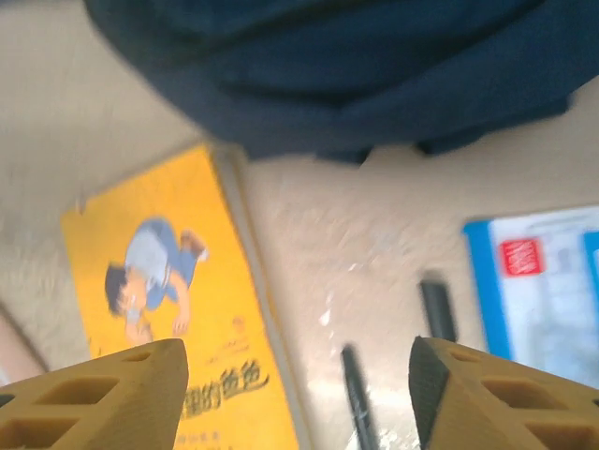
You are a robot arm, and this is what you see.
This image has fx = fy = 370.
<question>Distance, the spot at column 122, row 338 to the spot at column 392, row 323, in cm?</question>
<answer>18.7 centimetres</answer>
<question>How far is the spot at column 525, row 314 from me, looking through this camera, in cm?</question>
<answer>18.3 centimetres</answer>
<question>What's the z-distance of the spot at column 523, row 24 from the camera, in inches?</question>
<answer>5.2 inches</answer>
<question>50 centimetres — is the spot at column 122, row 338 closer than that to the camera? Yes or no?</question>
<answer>Yes</answer>
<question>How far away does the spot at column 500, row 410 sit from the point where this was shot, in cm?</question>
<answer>6.1 centimetres</answer>
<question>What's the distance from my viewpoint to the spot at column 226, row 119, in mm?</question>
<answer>179 millimetres</answer>
